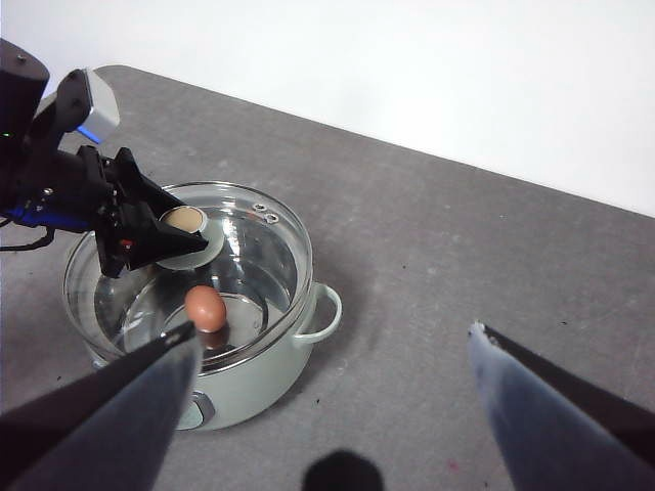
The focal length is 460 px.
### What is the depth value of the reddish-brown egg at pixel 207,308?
~50.4 cm

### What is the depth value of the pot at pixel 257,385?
~45.1 cm

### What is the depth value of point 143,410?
~9.8 cm

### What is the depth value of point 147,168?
~79.9 cm

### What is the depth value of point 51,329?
~57.6 cm

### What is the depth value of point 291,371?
~48.8 cm

